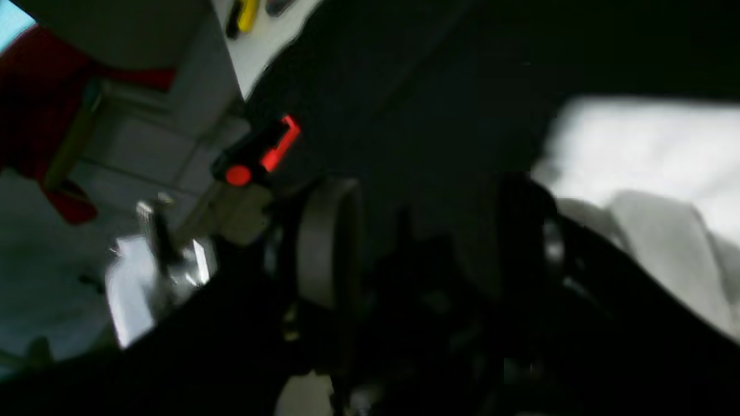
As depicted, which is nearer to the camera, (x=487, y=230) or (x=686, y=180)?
(x=686, y=180)

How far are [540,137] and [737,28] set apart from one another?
4.11 inches

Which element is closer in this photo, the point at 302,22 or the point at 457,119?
the point at 457,119

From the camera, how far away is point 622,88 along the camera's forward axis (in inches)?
8.82

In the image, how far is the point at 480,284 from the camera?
25.7 centimetres

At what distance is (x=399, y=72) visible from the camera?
1.212 ft

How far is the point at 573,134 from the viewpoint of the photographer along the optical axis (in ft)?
0.779

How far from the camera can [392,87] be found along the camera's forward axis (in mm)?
372

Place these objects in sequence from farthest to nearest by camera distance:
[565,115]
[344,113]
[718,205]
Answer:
[344,113]
[565,115]
[718,205]

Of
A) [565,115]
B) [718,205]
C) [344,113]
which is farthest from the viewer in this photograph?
[344,113]

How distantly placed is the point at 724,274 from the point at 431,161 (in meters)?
0.188

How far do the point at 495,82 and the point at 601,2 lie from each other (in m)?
0.076

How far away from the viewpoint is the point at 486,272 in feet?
0.841

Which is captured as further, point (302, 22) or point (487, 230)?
point (302, 22)

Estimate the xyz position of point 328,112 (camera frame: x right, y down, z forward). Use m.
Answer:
(-0.037, -0.089, 0.432)

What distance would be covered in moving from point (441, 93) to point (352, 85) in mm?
114

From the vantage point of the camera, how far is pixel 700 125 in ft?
0.623

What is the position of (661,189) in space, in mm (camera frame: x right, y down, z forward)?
(134, -9, 195)

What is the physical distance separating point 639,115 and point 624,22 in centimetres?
5.9

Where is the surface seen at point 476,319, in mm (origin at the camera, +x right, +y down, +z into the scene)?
(61, 63, 252)

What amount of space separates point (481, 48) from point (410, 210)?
0.122m

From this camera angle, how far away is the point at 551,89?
0.257 metres

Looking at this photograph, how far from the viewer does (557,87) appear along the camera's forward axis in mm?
254
